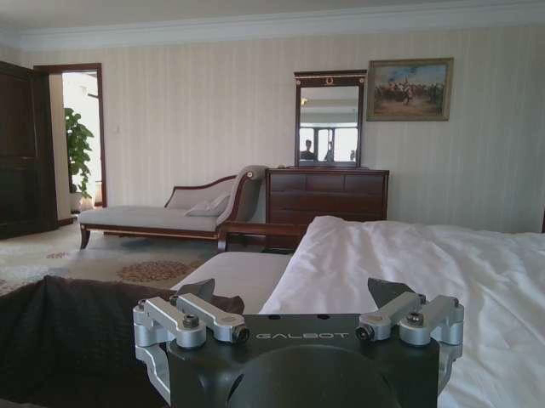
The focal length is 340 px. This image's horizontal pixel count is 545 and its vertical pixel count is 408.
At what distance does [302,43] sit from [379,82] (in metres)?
0.901

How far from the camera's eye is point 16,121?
3.768 meters

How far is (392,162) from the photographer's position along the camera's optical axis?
3.514 metres

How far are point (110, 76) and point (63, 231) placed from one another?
2.020 m

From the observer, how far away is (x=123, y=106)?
393.7 cm

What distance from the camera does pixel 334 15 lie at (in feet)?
11.269

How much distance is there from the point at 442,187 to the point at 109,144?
12.415ft

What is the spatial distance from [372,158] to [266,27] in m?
1.790

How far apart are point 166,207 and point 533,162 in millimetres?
3845

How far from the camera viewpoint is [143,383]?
0.642 meters

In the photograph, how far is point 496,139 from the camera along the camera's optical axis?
3.300 m

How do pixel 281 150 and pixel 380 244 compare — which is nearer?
pixel 380 244

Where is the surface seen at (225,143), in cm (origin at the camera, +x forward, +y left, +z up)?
(379.4, 54.5, 74.3)

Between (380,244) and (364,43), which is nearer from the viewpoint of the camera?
(380,244)

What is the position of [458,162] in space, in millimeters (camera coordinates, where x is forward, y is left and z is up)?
(3391, -1871, 471)

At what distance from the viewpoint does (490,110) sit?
3.280 m

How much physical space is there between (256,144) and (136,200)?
161.0cm

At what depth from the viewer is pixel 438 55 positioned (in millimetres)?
3309

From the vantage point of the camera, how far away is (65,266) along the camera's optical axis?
2.877 meters

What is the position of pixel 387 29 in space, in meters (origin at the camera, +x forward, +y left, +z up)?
(3.362, -1.139, 1.813)

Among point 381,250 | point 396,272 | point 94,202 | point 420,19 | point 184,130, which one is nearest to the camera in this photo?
point 396,272

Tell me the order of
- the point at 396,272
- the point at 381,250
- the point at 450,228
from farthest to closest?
the point at 450,228 → the point at 381,250 → the point at 396,272

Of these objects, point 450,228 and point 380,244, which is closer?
point 380,244
